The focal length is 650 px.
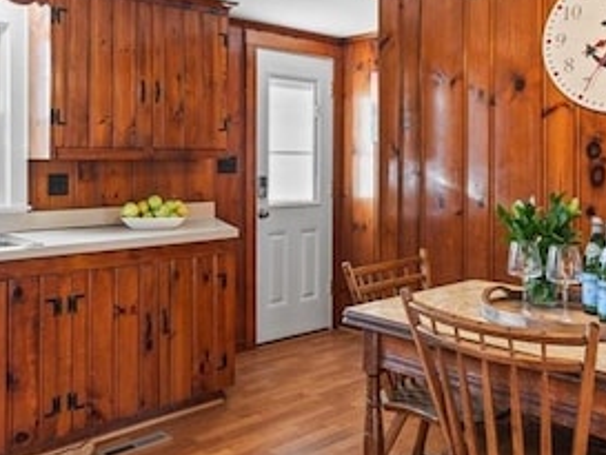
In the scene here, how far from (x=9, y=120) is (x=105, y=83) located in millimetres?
516

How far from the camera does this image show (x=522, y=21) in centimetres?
317

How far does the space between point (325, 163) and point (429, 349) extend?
124 inches

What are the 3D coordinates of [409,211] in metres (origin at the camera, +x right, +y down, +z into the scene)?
(0.57, -0.10, 3.72)

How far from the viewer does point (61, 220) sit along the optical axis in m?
3.31

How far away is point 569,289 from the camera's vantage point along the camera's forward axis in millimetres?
2364

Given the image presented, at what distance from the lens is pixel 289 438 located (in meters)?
3.17

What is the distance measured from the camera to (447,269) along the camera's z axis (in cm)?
357

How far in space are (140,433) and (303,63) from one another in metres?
2.79

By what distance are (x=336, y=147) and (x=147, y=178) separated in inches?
69.9

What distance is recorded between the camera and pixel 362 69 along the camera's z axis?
4.96 metres

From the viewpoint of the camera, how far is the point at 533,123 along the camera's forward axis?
3.17 m

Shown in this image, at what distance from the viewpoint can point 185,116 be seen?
3619 millimetres

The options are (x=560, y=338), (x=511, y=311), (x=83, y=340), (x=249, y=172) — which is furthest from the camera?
(x=249, y=172)

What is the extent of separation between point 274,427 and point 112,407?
0.79 metres

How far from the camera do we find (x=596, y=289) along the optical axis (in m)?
2.16

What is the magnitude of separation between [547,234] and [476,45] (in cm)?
150

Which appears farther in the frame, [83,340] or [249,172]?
[249,172]

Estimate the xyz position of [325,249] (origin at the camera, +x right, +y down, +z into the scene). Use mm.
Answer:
(142, 151, 5061)

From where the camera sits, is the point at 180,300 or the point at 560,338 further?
the point at 180,300

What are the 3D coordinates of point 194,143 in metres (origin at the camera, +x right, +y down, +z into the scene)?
(-0.63, -0.49, 3.67)

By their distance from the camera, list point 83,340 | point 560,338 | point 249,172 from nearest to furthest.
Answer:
point 560,338, point 83,340, point 249,172

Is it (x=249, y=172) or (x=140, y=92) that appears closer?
(x=140, y=92)
